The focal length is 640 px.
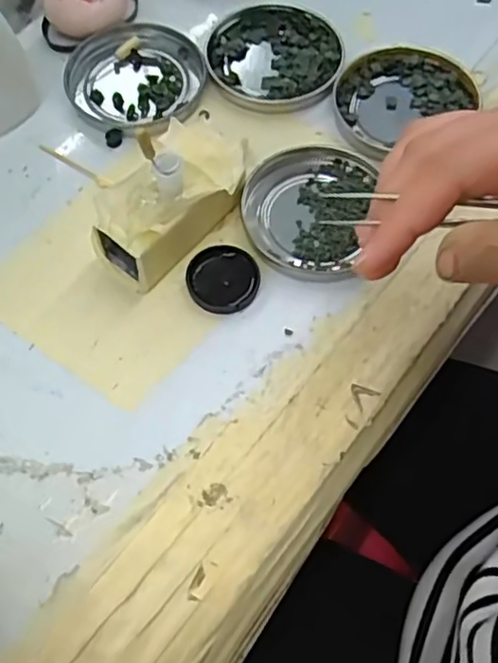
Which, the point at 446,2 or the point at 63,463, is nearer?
the point at 63,463

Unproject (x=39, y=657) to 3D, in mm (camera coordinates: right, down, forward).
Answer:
(-82, 127, 235)

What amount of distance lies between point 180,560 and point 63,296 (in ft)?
0.467

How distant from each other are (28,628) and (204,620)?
71 mm

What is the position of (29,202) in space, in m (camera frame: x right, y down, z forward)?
(-0.118, -0.069, 0.344)

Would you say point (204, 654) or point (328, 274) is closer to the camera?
point (204, 654)

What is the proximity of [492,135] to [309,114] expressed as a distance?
0.169 m

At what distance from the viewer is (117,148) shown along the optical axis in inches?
14.25

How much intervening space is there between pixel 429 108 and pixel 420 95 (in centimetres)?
1.1

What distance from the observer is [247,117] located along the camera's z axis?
1.219ft

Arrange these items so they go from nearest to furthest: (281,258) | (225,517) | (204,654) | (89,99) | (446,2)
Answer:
(204,654) → (225,517) → (281,258) → (89,99) → (446,2)

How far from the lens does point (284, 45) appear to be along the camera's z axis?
0.402 meters

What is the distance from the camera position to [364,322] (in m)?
0.315

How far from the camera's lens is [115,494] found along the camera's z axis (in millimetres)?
272

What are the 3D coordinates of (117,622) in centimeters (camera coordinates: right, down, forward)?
(-5.2, 11.6, 24.2)

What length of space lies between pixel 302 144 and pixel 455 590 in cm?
26.8

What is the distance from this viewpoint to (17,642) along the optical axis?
0.788 feet

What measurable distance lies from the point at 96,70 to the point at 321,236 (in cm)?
17.5

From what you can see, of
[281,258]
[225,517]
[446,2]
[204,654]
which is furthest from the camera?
[446,2]

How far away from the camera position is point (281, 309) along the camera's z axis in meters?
0.317

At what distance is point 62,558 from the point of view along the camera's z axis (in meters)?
0.259

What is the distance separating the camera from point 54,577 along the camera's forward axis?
0.255 m
